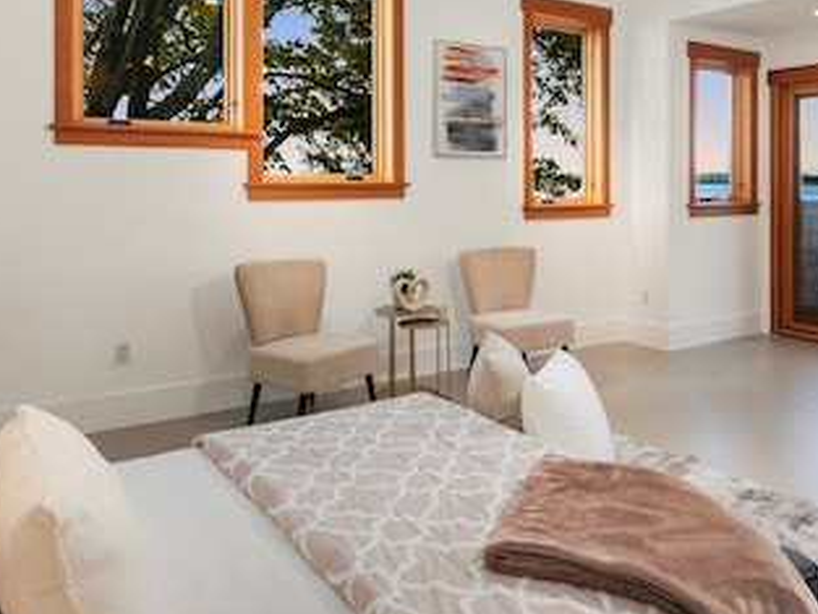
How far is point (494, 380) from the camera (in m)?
2.582
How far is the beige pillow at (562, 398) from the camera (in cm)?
245.3
